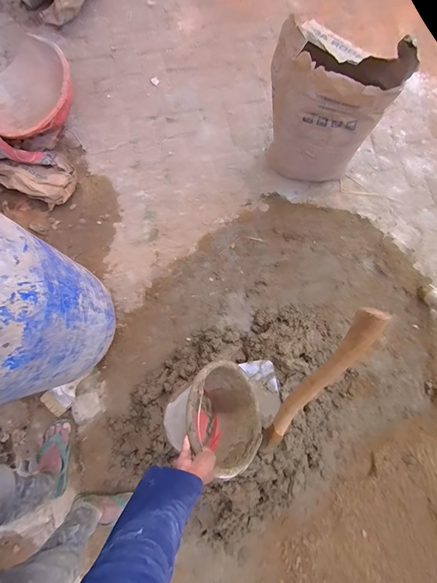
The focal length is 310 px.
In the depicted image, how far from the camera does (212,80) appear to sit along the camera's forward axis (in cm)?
135.9

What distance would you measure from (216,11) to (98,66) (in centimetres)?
61.3

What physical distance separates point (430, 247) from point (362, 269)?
0.347m

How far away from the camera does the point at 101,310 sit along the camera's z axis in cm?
88.8

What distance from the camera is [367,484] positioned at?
114.3 centimetres

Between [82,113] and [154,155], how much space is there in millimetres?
351

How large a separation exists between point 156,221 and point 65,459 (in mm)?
932

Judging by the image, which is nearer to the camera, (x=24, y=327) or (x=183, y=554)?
(x=24, y=327)

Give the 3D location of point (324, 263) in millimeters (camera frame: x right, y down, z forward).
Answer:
(438, -115, 1276)

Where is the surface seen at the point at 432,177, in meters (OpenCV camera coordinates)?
(0.975, -0.519, 1.405)

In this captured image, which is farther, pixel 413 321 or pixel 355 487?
pixel 413 321

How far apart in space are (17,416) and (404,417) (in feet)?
4.852

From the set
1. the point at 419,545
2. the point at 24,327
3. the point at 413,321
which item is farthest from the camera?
the point at 413,321

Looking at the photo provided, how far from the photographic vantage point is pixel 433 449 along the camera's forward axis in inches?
44.67

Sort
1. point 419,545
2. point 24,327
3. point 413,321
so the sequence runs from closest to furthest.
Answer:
point 24,327
point 419,545
point 413,321

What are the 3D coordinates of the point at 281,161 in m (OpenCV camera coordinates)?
(0.255, -0.525, 1.238)

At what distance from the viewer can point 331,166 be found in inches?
45.95

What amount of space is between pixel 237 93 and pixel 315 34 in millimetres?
584

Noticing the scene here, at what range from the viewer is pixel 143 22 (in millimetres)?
1379

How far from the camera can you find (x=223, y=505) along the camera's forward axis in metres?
1.062

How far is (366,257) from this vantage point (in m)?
1.302

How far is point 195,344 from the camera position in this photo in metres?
1.192

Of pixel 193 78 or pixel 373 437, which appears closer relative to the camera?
pixel 373 437
